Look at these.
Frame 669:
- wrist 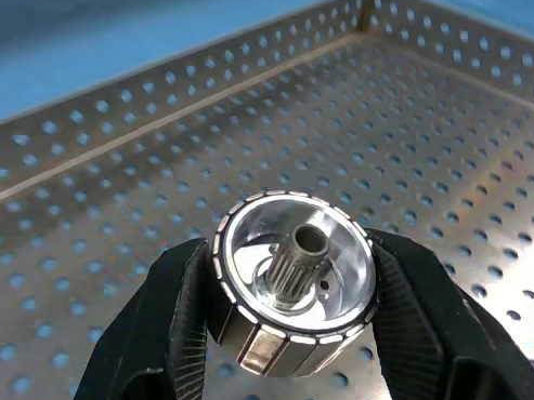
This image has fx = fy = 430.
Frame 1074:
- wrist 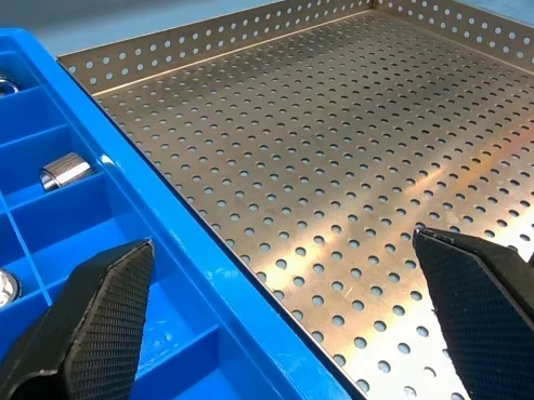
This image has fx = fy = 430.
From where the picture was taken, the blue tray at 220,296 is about sixteen centimetres away.
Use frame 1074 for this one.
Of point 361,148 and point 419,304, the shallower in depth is point 419,304.
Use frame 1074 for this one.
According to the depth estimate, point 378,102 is forty-one centimetres from the camera.
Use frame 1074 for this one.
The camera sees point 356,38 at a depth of fifty centimetres.
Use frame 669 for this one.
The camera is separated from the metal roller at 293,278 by nine centimetres.
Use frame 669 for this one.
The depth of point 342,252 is ten centimetres.
